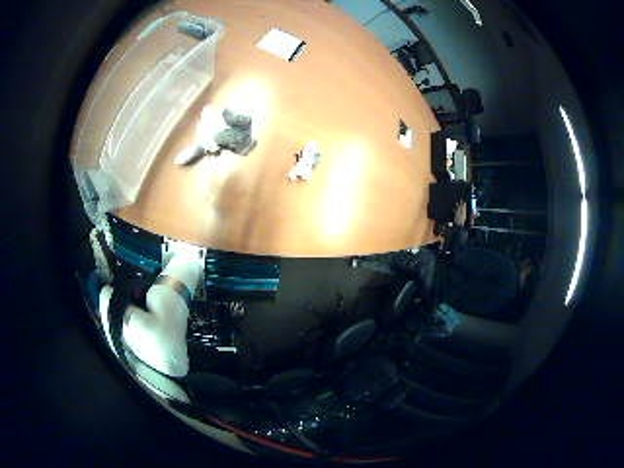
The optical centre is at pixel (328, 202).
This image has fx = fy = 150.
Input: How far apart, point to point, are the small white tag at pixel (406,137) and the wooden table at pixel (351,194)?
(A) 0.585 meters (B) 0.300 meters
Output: A
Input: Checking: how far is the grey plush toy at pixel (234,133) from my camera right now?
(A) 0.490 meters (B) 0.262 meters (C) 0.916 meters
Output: B
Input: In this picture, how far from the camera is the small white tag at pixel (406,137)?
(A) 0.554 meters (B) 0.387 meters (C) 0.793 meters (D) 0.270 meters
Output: C
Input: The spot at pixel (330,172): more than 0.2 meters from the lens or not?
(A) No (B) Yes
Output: B
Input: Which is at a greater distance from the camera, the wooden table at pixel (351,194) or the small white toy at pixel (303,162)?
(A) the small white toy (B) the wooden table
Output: B
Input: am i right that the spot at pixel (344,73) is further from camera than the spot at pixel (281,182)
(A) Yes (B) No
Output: A
